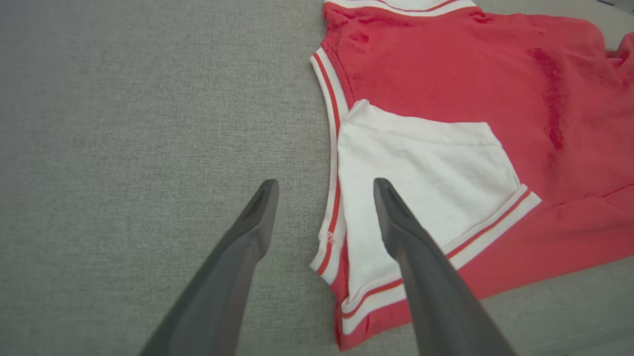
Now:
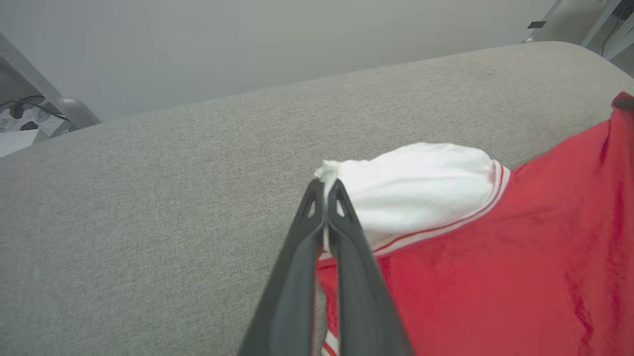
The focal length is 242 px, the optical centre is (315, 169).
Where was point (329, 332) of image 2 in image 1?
[319, 51]
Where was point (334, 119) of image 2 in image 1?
out of view
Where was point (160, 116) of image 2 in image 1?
out of view
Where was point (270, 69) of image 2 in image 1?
out of view
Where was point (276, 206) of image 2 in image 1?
out of view
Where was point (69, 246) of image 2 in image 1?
out of view
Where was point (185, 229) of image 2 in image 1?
out of view
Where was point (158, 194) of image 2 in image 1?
out of view
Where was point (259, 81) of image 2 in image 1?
out of view
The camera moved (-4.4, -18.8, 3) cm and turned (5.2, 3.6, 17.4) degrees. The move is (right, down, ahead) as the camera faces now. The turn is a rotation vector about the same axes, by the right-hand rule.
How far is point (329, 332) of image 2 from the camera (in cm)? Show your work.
Match in image 1: (319, 51)
Lens distortion: small
Without the rotation = (319, 51) rotated by (-5.2, -3.6, -17.4) degrees = (273, 83)
Disparity in y = 83 − 332 = -249 px
Pixels from centre = 83 − 169 = -86 px
Depth = (focal length × move down − pixels from centre × move ahead) / disparity = (242 × (-18.8) − (-86) × 3) / (-249) = (-4549.6 − (-258)) / (-249) = -4291.6 / (-249) = 17.2 cm
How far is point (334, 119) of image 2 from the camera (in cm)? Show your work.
Match in image 1: out of view, so can't triangulate
Depth by eye ≈ 28.5 cm
